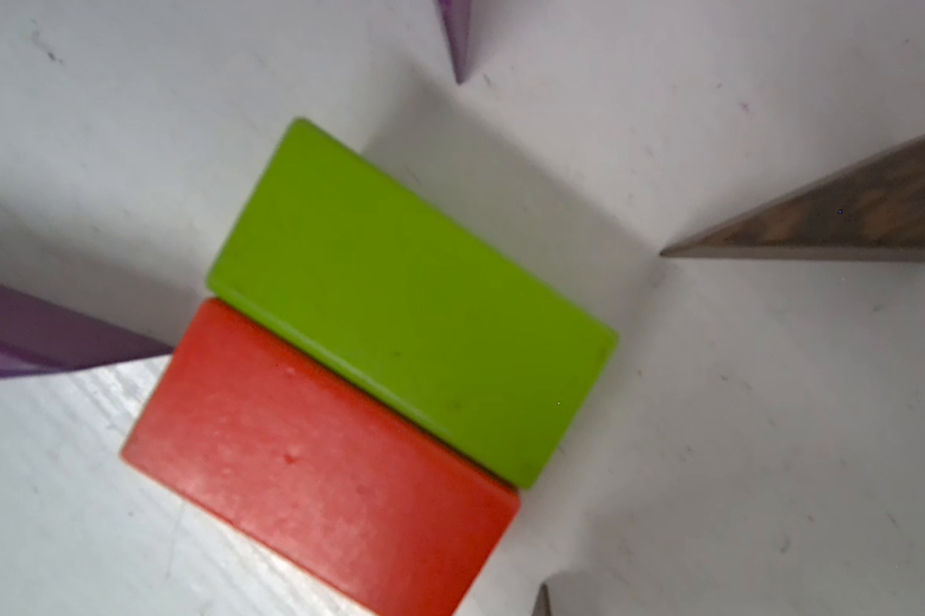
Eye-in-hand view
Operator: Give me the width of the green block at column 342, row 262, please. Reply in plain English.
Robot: Around 29 mm, I'd say.
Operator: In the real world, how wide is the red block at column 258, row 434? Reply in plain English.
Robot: The red block at column 258, row 434: about 29 mm.
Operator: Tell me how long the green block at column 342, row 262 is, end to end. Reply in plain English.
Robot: I'd say 61 mm.
